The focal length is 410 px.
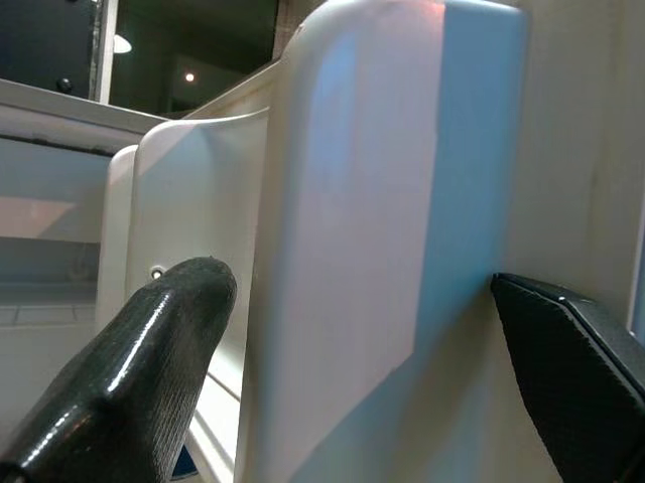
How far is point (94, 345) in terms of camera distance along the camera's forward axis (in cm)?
6.3

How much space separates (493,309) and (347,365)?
40 mm

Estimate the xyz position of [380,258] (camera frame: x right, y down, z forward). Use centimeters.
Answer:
(1.2, 0.4, 9.2)

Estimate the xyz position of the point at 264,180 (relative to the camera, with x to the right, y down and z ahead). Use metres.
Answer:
(-0.014, -0.014, 0.094)

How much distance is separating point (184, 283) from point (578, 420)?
7.4 centimetres

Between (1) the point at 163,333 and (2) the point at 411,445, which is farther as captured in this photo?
(2) the point at 411,445

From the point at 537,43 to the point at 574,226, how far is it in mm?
44

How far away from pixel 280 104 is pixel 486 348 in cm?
7.6

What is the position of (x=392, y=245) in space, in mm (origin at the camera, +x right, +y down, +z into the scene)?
(15, 1, 92)

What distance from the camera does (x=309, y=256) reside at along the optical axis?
0.086 m

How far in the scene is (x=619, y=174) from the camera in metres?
0.085

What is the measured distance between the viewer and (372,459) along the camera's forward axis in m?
0.096

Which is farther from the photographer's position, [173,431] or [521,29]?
[521,29]

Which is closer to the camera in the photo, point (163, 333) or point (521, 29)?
point (163, 333)

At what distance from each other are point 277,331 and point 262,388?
1.4 cm

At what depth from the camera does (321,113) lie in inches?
3.35

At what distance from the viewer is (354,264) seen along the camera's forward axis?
90 millimetres

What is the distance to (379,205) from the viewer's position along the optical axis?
0.091m

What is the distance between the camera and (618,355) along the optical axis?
64 millimetres

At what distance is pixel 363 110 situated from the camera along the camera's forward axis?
0.288ft
